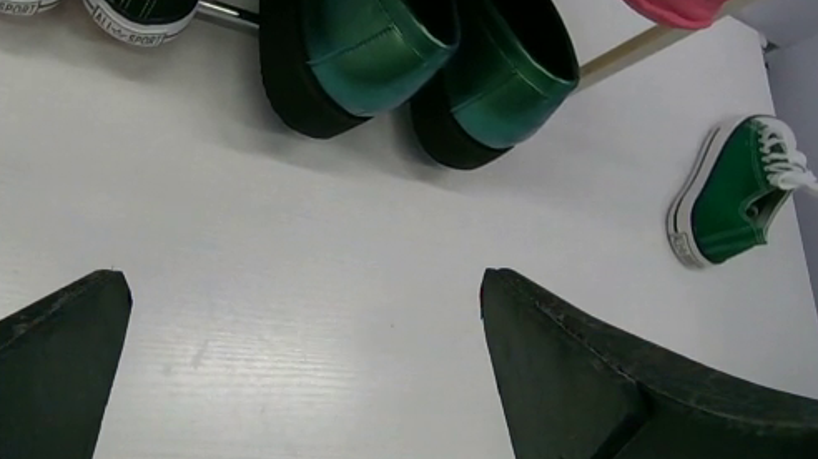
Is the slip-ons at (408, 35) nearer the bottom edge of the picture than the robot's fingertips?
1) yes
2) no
2
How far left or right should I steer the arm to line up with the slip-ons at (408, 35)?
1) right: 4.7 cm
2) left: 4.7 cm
1
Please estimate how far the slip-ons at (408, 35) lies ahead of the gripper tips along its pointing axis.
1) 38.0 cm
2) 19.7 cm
2
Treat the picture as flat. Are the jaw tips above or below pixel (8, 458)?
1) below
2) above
2
